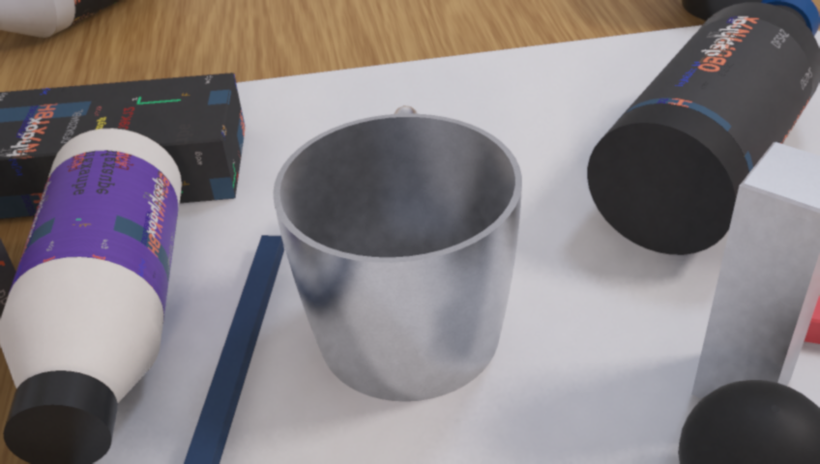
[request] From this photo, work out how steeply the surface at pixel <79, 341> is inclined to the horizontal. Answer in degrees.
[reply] 34 degrees
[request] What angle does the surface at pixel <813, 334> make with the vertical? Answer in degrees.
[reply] 0 degrees
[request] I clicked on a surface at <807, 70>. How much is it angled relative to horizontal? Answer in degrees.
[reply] 64 degrees
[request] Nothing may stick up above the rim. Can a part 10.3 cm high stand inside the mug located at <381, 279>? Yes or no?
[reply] no
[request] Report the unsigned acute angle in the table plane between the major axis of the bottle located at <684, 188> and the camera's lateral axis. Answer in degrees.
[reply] 55 degrees
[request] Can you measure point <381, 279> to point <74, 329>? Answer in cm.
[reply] 9.6 cm
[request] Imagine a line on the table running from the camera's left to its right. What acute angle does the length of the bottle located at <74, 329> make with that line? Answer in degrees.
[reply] 83 degrees
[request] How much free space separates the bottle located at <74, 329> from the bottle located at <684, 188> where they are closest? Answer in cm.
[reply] 16.0 cm
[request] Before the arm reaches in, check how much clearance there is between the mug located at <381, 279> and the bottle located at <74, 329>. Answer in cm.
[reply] 4.7 cm
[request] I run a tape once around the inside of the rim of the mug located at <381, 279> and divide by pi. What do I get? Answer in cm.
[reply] 7.3 cm
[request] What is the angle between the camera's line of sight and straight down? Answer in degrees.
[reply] 50 degrees
